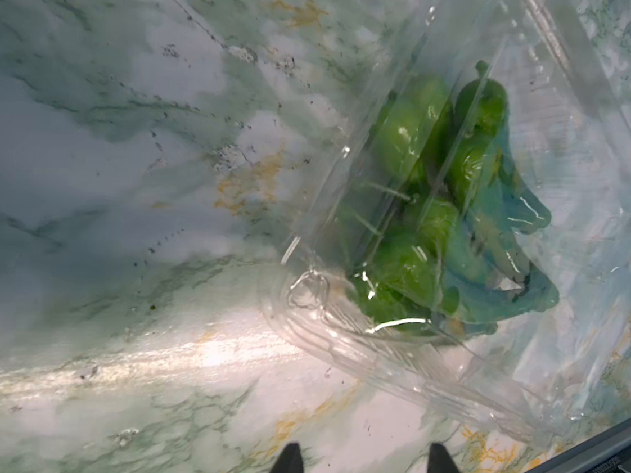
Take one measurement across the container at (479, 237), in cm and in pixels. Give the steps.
Real size ≈ 24.0 cm
Edges: (401, 394), (581, 27)
Size in pixels = √((581 - 401)² + (394 - 27)²) = 409 px
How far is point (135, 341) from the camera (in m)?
0.137
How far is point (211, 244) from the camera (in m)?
0.145
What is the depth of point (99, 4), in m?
0.115
